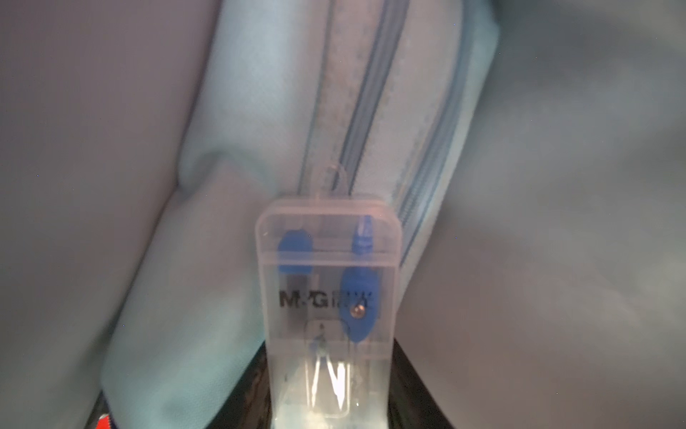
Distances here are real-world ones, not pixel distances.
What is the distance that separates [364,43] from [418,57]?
1.6 centimetres

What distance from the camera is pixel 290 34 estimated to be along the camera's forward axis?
0.206 ft

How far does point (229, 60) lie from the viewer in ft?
0.207

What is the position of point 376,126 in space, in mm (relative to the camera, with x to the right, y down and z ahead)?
(13, -25, 74)

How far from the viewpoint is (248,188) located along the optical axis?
0.079 meters

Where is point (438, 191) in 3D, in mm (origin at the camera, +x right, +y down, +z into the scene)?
(36, -7, 83)

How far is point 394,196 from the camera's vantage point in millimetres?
82

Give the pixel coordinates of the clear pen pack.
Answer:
(328, 267)

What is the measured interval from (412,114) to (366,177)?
0.022 meters

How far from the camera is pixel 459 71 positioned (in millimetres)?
70

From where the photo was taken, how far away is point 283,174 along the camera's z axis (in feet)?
0.258

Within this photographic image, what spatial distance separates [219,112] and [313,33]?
1.33 inches

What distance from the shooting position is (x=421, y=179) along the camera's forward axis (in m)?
0.081

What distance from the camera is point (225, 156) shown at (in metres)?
0.077

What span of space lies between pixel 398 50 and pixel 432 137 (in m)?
0.026
